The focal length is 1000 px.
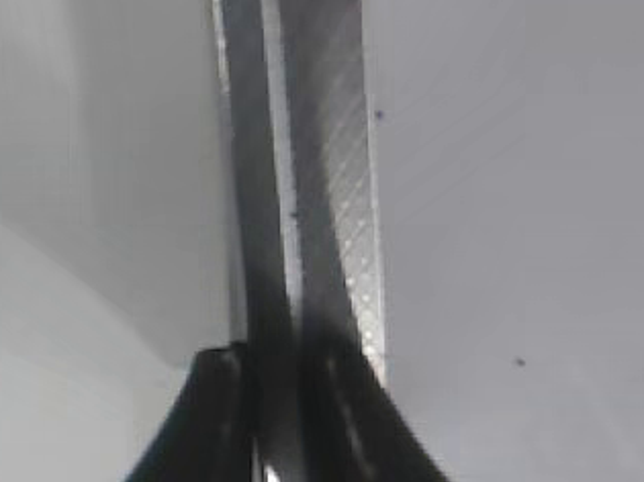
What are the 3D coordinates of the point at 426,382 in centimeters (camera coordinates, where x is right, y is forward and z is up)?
(1.7, 16.7, -2.3)

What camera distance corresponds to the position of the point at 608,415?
0.174 meters

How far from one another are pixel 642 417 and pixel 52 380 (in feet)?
0.323

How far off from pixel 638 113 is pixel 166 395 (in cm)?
8.9

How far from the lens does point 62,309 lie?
162 millimetres

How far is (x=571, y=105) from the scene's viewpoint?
0.156 m

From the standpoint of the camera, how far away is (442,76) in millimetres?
152

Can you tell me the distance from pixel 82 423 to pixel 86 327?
0.018 metres

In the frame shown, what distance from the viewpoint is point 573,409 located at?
0.172m

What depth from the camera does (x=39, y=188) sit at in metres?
0.153

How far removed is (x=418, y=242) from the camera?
0.158 m

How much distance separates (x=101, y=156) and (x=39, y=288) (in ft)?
0.086

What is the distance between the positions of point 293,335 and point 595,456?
0.071m

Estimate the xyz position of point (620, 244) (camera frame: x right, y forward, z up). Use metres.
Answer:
(0.047, 0.164, 0.000)

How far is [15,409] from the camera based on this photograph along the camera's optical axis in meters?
0.168

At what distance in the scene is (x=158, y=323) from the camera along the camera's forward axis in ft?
0.532

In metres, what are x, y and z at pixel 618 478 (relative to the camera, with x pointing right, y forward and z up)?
(0.050, 0.179, -0.040)

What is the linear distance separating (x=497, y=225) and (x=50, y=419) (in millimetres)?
81
